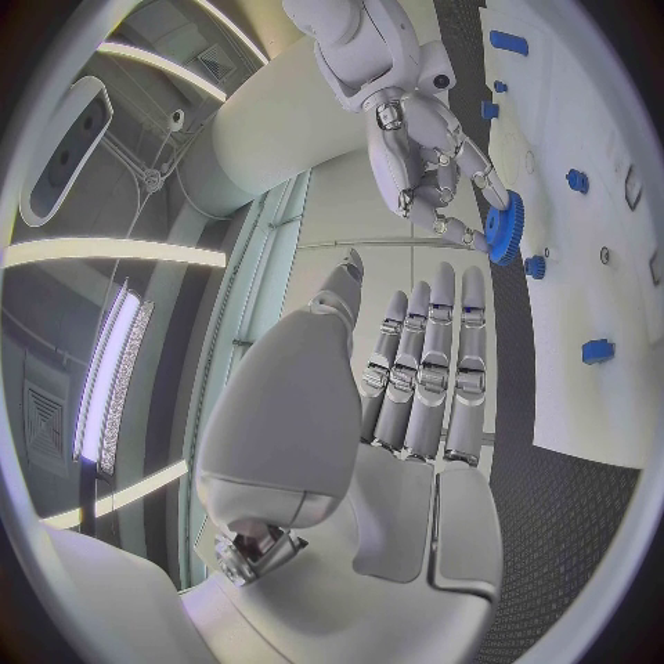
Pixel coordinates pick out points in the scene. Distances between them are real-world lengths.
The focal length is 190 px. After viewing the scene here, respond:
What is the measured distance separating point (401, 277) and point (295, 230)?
1156mm

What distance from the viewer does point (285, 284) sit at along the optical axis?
64.46 inches

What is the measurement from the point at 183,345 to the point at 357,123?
232.2cm

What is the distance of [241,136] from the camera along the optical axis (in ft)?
3.758

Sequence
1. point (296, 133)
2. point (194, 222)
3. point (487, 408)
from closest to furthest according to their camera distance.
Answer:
point (487, 408), point (296, 133), point (194, 222)

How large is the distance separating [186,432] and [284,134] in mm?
2280

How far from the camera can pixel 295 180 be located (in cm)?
198.7

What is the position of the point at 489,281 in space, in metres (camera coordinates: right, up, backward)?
(0.899, 0.247, -0.871)

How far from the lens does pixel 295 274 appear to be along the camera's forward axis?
150.2 centimetres

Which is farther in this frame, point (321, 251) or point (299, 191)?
point (299, 191)

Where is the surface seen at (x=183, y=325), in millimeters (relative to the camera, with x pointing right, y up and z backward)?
(-1660, 75, -1682)

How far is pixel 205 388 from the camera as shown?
1536 mm

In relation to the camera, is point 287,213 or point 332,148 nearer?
point 332,148

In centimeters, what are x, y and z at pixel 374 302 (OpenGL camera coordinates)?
(24.9, 16.3, -117.3)

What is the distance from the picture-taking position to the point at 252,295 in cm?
180.0

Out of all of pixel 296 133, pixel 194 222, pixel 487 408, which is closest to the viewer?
pixel 487 408

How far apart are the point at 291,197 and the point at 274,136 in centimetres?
74.9

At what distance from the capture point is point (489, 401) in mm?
773

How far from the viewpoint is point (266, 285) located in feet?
5.728

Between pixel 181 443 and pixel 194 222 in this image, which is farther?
pixel 194 222

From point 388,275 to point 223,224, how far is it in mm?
1978

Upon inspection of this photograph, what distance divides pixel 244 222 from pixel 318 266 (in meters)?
0.997

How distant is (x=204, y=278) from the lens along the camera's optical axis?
173.4cm
